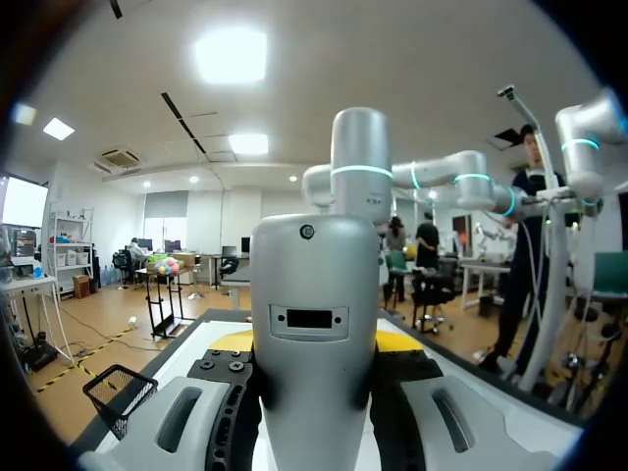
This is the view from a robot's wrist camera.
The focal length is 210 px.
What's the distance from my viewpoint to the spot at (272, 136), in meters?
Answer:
2.82
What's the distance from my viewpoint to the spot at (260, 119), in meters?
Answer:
2.30
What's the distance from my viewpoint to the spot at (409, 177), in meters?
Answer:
0.62
